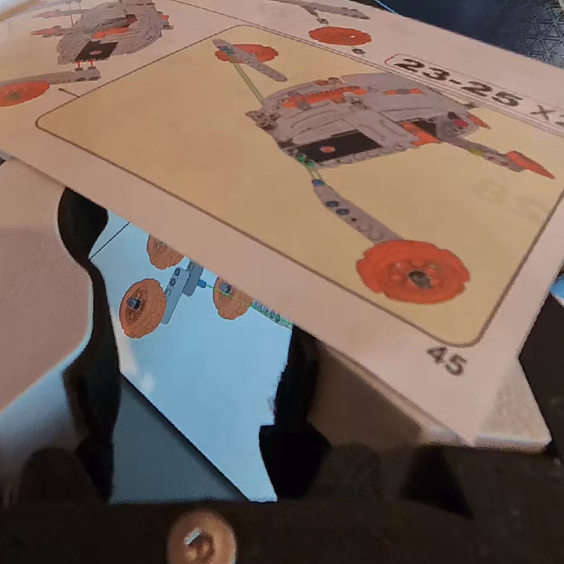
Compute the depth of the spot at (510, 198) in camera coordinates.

10.1 cm from the camera.

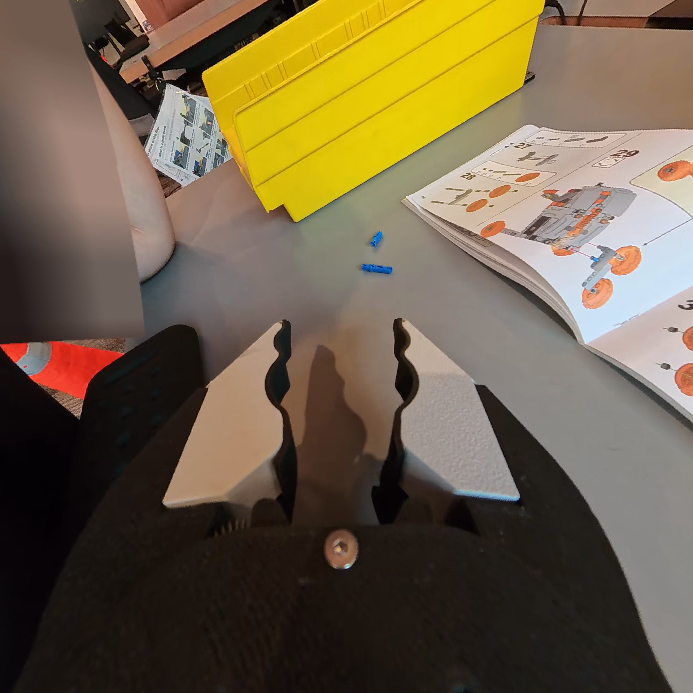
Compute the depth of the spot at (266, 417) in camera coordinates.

8.1 cm from the camera.

